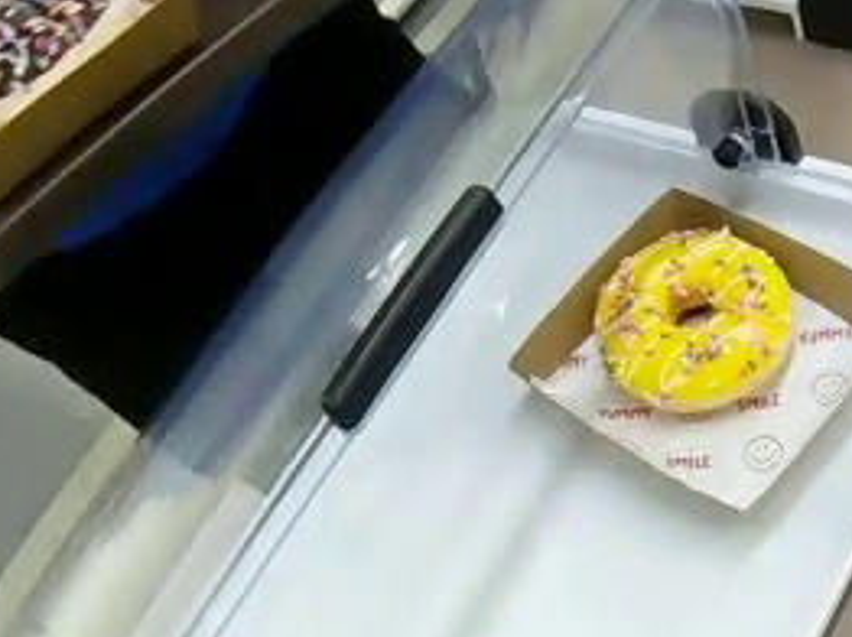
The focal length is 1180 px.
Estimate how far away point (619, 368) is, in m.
0.537
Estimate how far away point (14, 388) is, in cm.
207.4
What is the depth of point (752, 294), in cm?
53.0
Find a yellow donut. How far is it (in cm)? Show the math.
Pixel: (694, 313)
Edge pixels: (606, 365), (783, 276)
Apparent span = √((783 - 606)² + (365 - 276)²) = 198 px
True span ≈ 9.2 cm
Distance = focal length · true span / apparent span = 1180 · 9.2 / 198 = 54.8 cm
